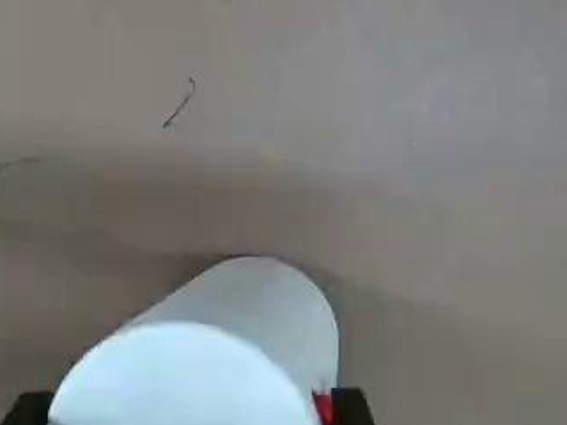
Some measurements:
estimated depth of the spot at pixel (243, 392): 127 millimeters
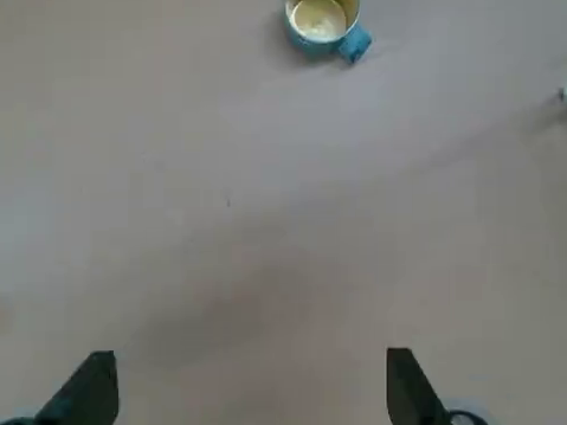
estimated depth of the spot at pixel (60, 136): 587 millimeters
